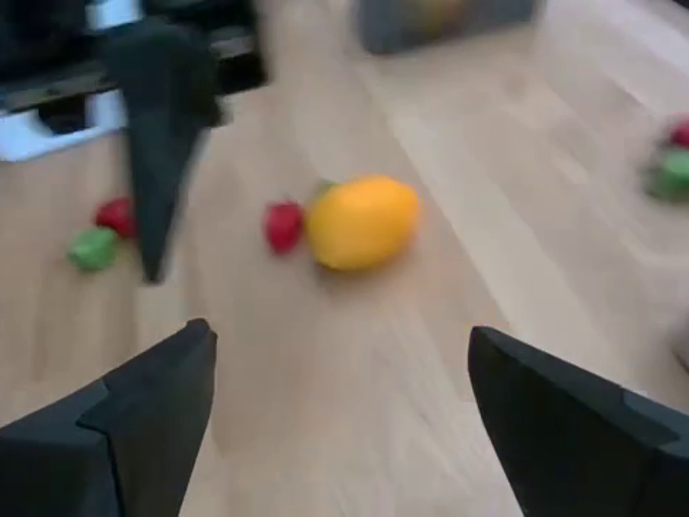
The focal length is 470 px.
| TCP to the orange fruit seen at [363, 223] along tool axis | 0.183m |
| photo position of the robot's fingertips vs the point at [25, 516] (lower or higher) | higher |
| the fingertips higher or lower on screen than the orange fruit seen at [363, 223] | lower |
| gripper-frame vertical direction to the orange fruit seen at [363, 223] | down |
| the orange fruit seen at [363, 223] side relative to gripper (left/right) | right |
